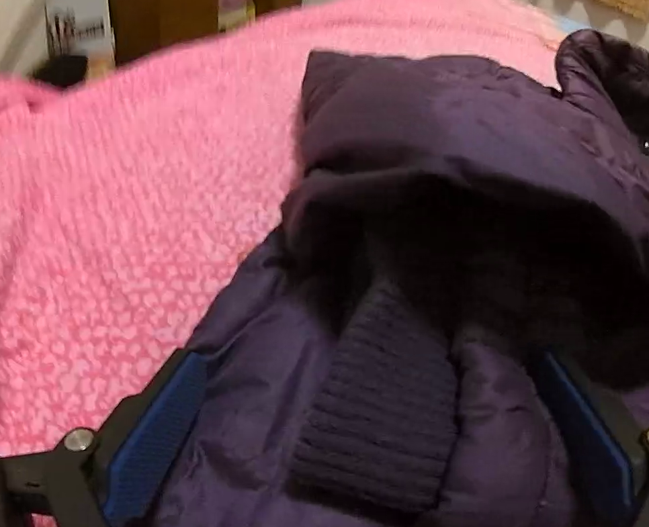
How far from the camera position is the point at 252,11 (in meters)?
1.651

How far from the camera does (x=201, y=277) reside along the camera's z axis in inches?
6.10

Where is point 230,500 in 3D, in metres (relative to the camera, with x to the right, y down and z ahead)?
(-0.025, 0.060, 0.091)

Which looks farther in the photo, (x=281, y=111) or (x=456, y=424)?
(x=281, y=111)

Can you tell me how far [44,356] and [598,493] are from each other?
16.6 centimetres

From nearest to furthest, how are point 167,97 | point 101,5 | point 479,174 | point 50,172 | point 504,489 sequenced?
point 504,489, point 479,174, point 50,172, point 167,97, point 101,5

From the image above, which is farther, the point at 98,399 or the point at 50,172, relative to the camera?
the point at 50,172

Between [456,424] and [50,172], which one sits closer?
[456,424]

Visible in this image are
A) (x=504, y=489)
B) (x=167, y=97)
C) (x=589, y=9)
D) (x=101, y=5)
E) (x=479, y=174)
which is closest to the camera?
(x=504, y=489)

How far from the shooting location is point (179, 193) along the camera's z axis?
0.583ft

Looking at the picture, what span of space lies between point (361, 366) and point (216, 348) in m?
0.047

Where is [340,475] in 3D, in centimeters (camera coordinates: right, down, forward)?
(0.3, 5.0, 8.8)

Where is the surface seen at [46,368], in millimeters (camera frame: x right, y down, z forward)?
(-96, 37, 114)

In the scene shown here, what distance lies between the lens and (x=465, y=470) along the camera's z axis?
3.16 inches

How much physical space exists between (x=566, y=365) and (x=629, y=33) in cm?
219.9

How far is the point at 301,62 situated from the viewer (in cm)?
28.4

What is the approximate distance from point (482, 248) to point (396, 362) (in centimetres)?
4.1

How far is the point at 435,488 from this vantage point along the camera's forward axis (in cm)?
8.4

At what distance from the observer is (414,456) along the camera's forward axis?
0.287ft

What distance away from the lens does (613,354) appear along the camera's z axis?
0.347 ft

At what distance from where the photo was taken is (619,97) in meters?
0.245

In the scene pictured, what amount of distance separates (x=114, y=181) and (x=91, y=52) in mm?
1490

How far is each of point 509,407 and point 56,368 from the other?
0.454 feet
